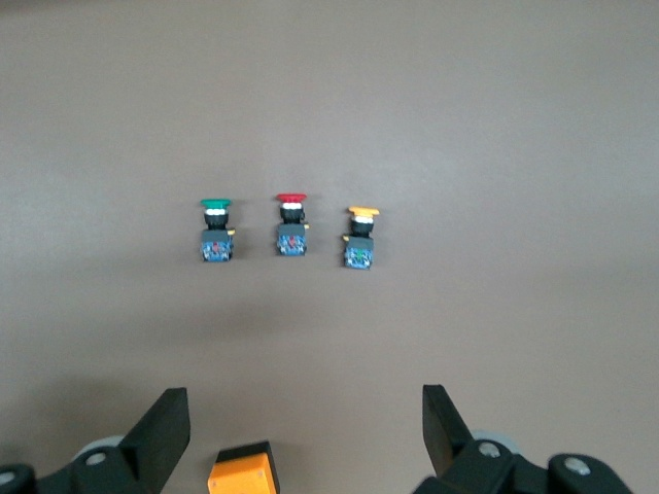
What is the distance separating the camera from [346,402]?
550mm

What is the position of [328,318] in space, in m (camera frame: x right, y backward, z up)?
(-0.004, -0.537, -0.094)

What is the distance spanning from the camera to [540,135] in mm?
527

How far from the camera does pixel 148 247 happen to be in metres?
0.517

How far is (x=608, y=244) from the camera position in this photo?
0.546 m

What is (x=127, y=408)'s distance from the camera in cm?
53.5

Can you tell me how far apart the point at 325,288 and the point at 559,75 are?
418 millimetres

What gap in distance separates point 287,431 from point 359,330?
174 mm

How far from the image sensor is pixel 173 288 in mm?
524

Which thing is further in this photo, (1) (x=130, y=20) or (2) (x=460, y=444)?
(1) (x=130, y=20)

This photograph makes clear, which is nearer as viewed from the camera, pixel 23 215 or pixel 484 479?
pixel 484 479

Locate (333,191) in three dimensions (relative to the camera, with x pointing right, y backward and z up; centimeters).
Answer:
(0.1, -52.1, 7.4)

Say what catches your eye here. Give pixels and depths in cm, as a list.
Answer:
- green button (214, 230): 49.5 cm
- orange box (242, 471): 49.1 cm

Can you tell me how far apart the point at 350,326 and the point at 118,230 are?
329 mm

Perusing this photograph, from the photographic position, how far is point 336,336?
0.540 m

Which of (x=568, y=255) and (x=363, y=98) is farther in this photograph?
(x=568, y=255)

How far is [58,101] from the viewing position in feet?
1.620

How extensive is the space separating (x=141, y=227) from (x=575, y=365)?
624mm
